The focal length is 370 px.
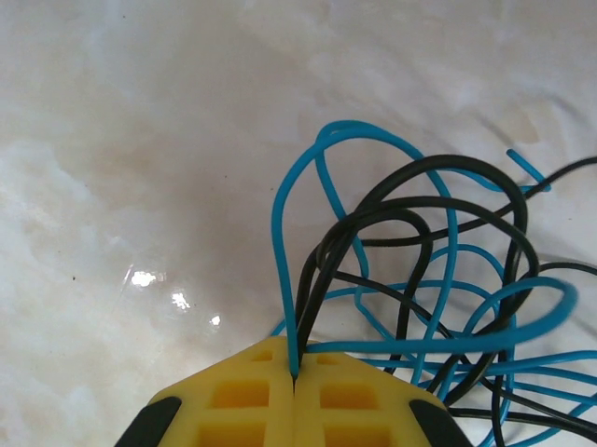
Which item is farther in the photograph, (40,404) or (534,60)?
(40,404)

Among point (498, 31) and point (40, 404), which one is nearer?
point (498, 31)

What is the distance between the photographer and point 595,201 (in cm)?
10.6

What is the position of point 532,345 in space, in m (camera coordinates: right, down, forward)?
(0.075, 0.037, 0.113)

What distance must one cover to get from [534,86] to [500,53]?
13mm

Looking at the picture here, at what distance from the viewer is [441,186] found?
102mm

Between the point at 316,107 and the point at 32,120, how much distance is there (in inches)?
3.36

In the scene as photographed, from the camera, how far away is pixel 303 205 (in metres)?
0.109

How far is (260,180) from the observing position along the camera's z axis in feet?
0.357

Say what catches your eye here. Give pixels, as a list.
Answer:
- blue cable (280,233)

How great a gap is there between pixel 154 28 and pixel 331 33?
51mm

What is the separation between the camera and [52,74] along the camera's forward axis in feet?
0.351

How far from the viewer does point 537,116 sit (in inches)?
4.06

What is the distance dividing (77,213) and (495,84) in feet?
0.424

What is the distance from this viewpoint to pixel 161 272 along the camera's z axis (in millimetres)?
114

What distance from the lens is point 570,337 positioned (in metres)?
0.112

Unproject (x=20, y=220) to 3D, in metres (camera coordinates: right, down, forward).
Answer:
(-0.085, -0.002, 0.114)
